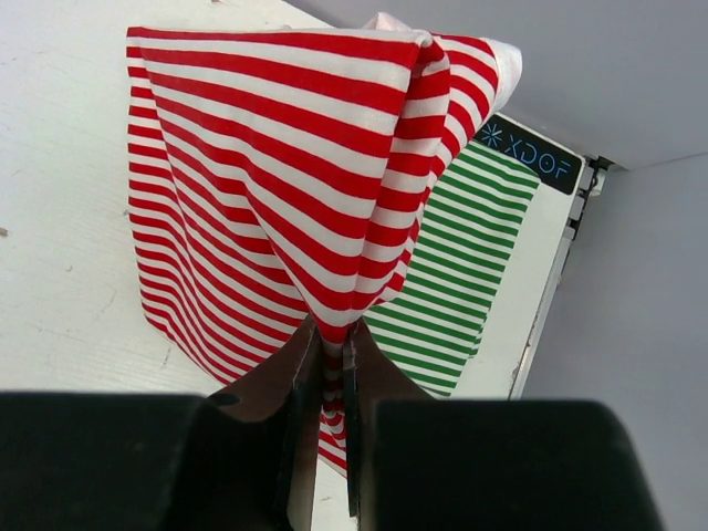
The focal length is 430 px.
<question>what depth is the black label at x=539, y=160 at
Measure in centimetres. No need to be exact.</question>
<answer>37 cm or so.</answer>
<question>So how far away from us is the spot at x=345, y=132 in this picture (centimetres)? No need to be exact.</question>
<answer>Close to 11 cm.</answer>
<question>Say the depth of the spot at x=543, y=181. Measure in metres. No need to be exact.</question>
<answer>The depth is 0.37 m.</answer>
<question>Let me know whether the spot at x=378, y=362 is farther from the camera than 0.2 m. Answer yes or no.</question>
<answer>No</answer>
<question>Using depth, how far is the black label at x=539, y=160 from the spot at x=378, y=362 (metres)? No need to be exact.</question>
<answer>roughly 0.33 m</answer>
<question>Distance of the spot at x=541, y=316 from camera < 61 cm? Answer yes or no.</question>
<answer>Yes</answer>
